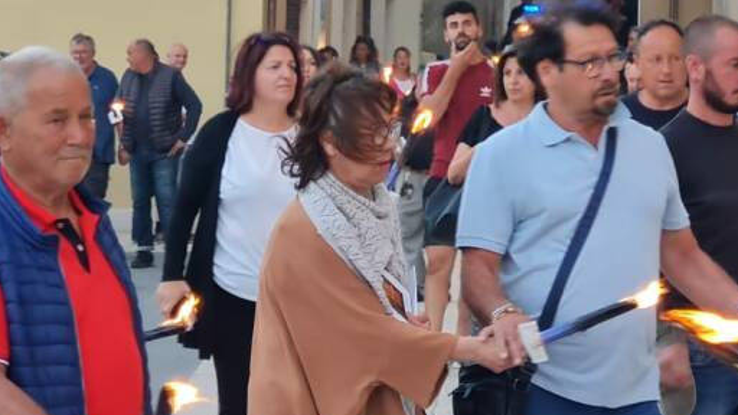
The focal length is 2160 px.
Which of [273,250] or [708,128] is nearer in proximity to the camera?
[273,250]

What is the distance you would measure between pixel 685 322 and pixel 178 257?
10.4ft

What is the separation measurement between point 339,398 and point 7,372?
1.06 metres

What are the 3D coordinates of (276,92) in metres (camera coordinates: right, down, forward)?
(-0.33, -0.40, 7.63)

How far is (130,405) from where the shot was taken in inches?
174

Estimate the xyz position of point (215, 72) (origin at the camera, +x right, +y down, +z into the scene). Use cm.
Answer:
(-150, -132, 2109)

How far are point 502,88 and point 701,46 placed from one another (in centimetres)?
391

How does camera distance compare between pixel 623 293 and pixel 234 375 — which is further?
pixel 234 375

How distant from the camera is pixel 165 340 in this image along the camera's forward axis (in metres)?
13.0

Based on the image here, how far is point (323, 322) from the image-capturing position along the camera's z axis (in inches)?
201

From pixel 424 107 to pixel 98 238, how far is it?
6784 millimetres

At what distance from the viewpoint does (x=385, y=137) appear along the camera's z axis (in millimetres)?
5334

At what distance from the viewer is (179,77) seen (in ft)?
59.0

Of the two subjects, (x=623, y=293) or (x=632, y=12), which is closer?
(x=623, y=293)

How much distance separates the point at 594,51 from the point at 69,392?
1.99 m

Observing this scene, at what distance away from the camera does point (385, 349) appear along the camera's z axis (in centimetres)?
507

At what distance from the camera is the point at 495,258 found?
18.2 ft

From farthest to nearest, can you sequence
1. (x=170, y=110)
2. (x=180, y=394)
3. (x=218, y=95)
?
1. (x=218, y=95)
2. (x=170, y=110)
3. (x=180, y=394)

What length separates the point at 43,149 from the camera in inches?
172

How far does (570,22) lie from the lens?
224 inches

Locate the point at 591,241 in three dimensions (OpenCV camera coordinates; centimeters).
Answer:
(57, 9, 554)

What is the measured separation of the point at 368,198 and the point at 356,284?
0.26m

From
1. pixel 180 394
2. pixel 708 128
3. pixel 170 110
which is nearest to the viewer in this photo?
pixel 180 394
